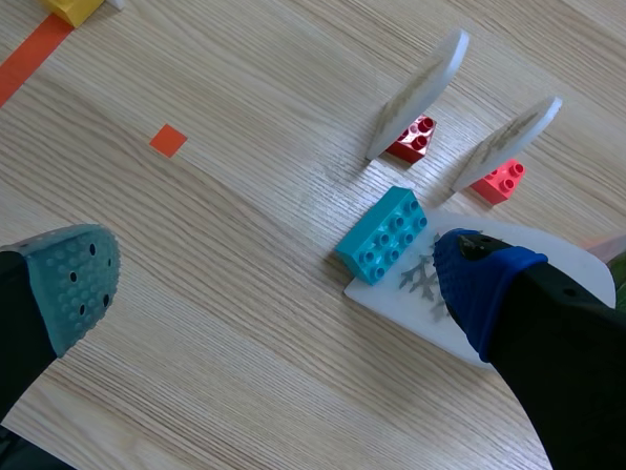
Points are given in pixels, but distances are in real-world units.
Input: How distant is the point at 504,122 from the point at 316,333?
Output: 241 millimeters
Input: Camera-to-point at 433,179 range?
Output: 331 millimeters
Input: How far would I have to move to get from the point at 166,242 to the point at 11,134 in a straight line?
Output: 132 millimeters
Input: I want the one farther from the camera, the point at 537,302 or the point at 11,134.
Output: the point at 11,134
Input: Does the gap between the lens and the point at 166,242 exceed 140 millimeters? Answer yes or no.
Output: yes
Input: For this image, determine the depth of the point at 280,130.
Output: 317 millimeters
Input: how far away is the point at 316,333 from the camera in this shot
Output: 295 millimeters
Input: Looking at this photo, what's the depth of the point at 504,122?
Output: 352 millimeters
